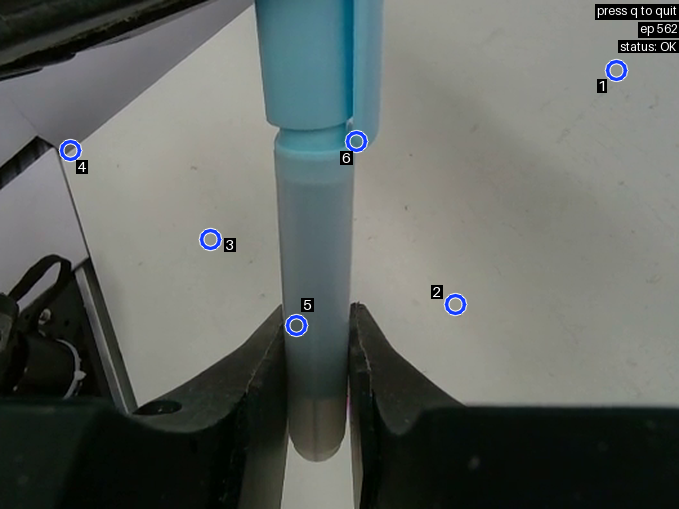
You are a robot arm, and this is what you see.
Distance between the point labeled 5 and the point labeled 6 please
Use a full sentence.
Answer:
The 3D distance between the point labeled 5 and the point labeled 6 comes to 40 mm.
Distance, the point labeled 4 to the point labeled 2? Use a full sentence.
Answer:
The real-world distance between the point labeled 4 and the point labeled 2 is approximately 537 mm.
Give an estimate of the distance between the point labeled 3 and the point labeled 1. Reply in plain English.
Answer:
Straight-line distance, the point labeled 3 to the point labeled 1: 349 mm.
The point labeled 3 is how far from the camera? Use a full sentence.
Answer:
The distance between the lens and the point labeled 3 is 448 mm.
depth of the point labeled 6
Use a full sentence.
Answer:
From the viewpoint of this photo, the point labeled 6 is 90 mm away.
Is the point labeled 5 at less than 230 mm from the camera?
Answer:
yes
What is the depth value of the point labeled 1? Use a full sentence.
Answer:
The z-distance from the camera to the point labeled 1 is 365 mm.
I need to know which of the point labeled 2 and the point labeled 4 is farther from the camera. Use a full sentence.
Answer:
Ranking the point labeled 2 and the point labeled 4 by depth, the farther comes out as the point labeled 4.
